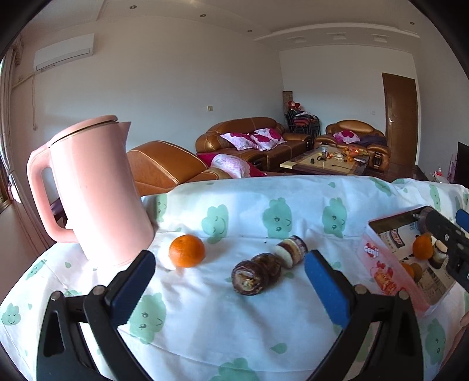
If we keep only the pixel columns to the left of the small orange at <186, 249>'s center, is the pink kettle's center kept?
Yes
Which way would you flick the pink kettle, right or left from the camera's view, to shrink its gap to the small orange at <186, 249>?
Right
